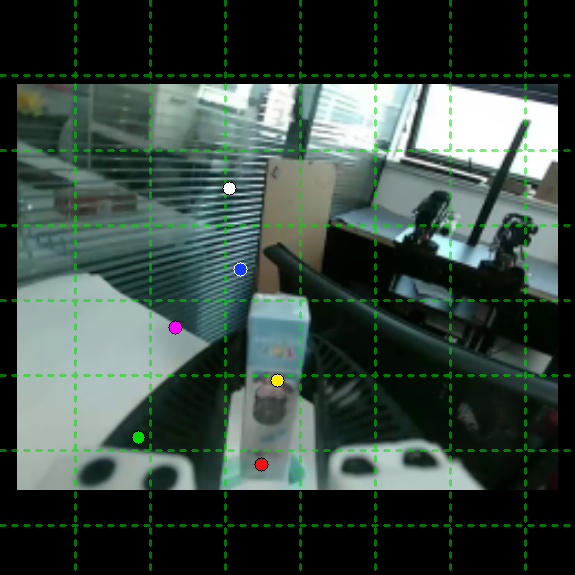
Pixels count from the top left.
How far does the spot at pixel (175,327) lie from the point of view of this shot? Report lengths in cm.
around 67.5 cm
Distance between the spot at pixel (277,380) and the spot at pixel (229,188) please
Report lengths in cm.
around 98.0 cm
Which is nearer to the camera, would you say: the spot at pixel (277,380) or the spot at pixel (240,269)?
the spot at pixel (277,380)
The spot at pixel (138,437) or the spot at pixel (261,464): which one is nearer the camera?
the spot at pixel (138,437)
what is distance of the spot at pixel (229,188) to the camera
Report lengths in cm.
around 104.6 cm
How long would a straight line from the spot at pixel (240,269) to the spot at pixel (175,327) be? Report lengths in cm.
around 57.2 cm
